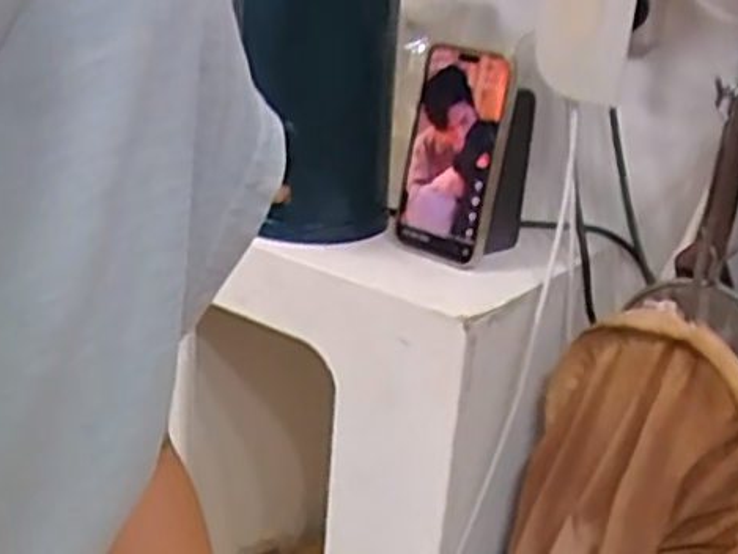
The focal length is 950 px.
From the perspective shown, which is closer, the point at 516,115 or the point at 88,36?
the point at 88,36

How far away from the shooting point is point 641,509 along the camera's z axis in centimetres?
67.0

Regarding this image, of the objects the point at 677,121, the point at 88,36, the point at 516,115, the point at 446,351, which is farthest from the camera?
the point at 677,121

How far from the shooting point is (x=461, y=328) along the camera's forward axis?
65.1cm

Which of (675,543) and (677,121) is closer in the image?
(675,543)

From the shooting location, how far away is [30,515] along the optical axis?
0.750 ft

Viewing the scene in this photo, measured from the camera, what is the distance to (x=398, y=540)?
73.5 centimetres

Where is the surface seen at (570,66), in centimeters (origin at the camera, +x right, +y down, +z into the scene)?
(14.5, -15.1, 67.8)

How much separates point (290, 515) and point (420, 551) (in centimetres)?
11.1

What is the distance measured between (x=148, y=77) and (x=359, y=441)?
1.749ft

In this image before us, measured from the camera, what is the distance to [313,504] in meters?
0.767

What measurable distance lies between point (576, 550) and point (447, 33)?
48.2cm

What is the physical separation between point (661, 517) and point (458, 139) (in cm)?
31.7

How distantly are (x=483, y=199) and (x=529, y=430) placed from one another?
0.669ft

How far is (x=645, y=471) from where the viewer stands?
671 millimetres

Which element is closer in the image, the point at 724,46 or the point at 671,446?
the point at 671,446

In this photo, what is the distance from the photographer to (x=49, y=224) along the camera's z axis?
0.717ft

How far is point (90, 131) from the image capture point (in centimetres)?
22.6

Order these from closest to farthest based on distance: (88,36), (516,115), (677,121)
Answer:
(88,36) < (516,115) < (677,121)

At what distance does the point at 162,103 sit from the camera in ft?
0.799

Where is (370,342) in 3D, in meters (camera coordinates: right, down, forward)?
(0.001, 0.048, 0.700)

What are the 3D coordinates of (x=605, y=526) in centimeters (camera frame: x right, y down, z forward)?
(17.0, 18.0, 68.1)

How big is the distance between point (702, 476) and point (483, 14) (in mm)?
463
